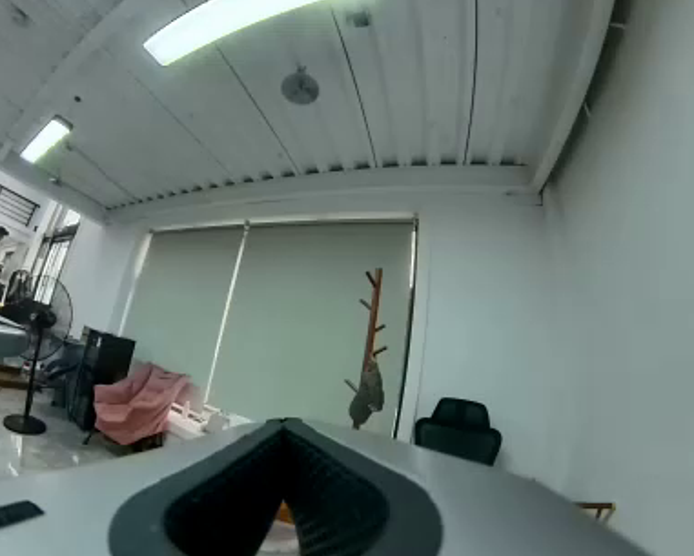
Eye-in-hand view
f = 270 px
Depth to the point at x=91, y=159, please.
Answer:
About 2.44 metres from the camera.
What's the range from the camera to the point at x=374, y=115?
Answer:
Close to 2.05 metres.
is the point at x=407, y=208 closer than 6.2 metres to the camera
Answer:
Yes.
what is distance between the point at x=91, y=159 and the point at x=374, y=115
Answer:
~3.49 metres
